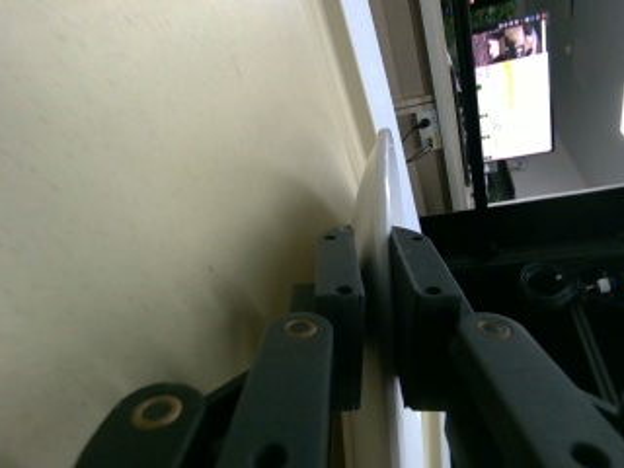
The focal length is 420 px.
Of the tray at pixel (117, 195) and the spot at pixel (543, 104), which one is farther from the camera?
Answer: spot at pixel (543, 104)
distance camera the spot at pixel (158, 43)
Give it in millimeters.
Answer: 98
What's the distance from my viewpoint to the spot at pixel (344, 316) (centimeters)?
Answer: 7.9
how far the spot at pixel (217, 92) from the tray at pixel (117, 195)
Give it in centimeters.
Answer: 5.1
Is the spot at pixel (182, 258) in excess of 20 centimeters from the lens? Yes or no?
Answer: no
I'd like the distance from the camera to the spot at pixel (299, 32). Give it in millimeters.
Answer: 193
